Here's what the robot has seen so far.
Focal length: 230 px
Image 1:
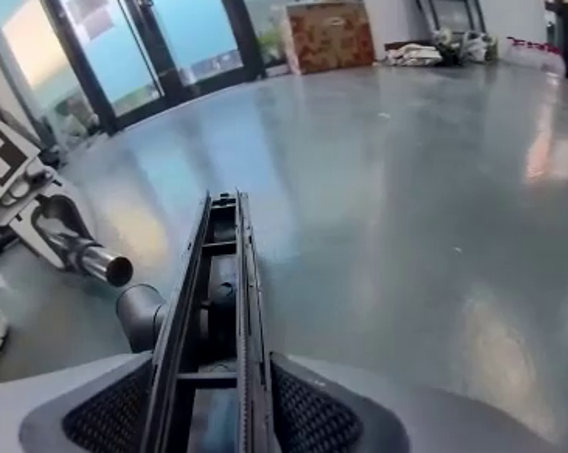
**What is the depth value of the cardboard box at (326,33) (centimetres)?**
approx. 146 centimetres

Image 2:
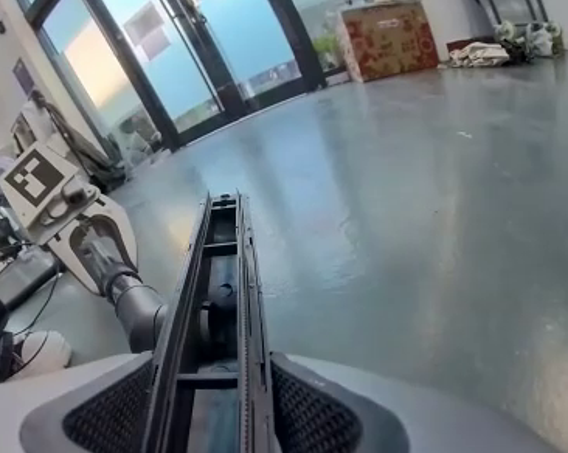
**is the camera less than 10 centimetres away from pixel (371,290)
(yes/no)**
no

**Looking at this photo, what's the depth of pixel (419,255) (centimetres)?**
approx. 25 centimetres

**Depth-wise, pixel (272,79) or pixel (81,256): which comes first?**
pixel (81,256)

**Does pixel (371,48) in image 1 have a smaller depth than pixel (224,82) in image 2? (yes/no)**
yes

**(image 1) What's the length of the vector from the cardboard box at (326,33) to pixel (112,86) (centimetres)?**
approx. 195 centimetres

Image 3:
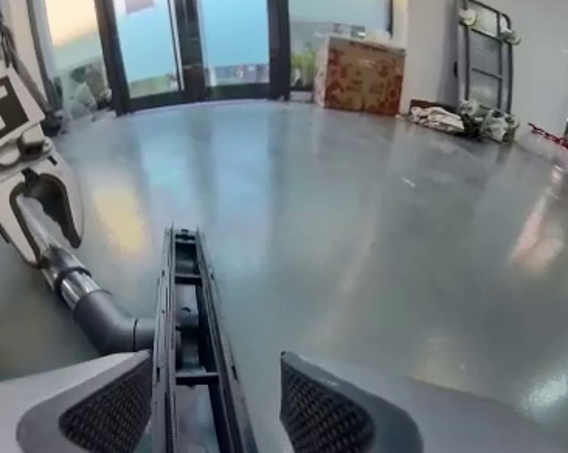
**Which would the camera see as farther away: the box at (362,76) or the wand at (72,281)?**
the box

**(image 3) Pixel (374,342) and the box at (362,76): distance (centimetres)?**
approx. 185 centimetres

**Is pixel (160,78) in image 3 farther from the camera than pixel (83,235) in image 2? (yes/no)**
yes

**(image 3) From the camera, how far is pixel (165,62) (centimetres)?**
approx. 174 centimetres

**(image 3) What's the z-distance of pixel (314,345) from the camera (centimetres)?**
approx. 23 centimetres

